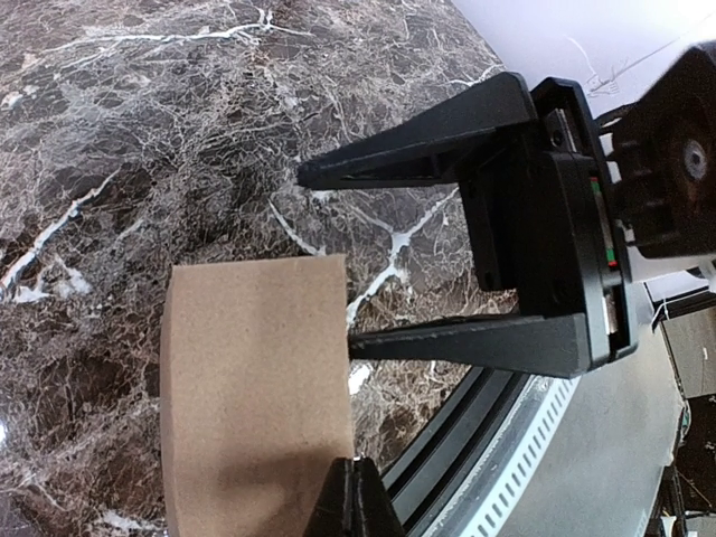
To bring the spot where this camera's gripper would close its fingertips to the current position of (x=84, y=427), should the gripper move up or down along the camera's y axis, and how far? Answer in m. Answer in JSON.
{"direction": "down", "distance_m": 0.023}

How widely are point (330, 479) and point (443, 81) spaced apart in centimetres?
42.0

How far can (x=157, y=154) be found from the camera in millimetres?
205

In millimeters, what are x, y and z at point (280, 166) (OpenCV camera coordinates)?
(-45, -69, 247)

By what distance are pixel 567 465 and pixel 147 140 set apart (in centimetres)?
45.6

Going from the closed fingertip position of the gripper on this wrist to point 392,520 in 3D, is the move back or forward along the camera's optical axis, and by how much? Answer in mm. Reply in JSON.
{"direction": "back", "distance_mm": 32}

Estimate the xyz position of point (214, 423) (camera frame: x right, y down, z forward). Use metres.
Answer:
(-0.034, 0.039, 0.088)

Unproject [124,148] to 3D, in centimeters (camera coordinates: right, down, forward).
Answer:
(-13.4, -7.3, 19.5)

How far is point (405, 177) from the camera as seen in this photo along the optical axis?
144 mm

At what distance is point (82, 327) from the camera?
6.30 inches

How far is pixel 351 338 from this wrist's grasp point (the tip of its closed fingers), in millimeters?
40

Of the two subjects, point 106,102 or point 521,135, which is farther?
point 106,102

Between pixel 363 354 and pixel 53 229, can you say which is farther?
pixel 53 229

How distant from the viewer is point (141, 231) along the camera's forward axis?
0.622ft

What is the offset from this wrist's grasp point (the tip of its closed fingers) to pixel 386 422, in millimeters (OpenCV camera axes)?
(22, 42, 138)

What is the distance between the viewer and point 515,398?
295 millimetres

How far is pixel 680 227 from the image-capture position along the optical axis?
0.063 m

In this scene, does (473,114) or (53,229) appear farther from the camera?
(53,229)

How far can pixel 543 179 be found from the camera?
111mm

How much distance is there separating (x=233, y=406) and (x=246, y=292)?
30 mm

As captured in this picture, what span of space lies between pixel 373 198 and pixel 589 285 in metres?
0.195

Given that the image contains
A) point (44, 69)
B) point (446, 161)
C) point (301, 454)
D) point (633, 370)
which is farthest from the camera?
point (633, 370)

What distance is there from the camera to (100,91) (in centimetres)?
19.4

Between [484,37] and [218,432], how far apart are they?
653 millimetres

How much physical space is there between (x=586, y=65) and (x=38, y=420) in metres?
0.761

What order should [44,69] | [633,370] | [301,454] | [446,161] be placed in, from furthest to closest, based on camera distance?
1. [633,370]
2. [44,69]
3. [446,161]
4. [301,454]

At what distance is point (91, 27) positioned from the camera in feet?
0.652
